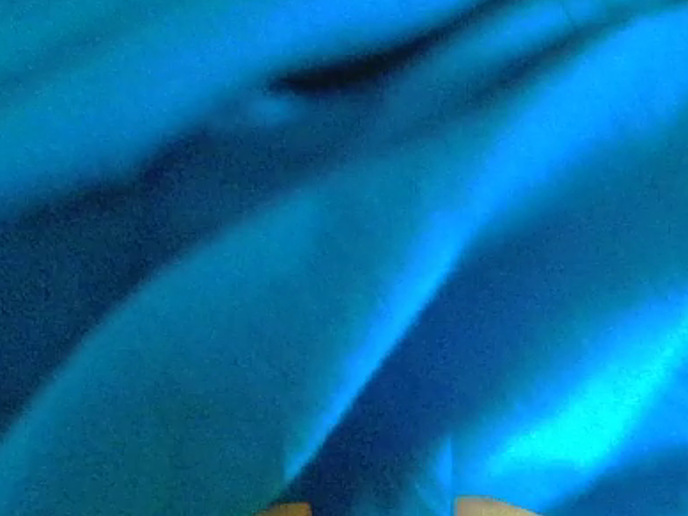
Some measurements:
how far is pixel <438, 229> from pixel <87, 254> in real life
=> 1.8 in
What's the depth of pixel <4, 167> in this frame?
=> 3.4 in
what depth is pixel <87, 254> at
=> 3.7 in
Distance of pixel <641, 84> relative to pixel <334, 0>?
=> 1.8 in
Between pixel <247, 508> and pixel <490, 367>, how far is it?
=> 1.5 in
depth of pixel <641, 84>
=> 3.9 in
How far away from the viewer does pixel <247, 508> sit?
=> 3.1 in
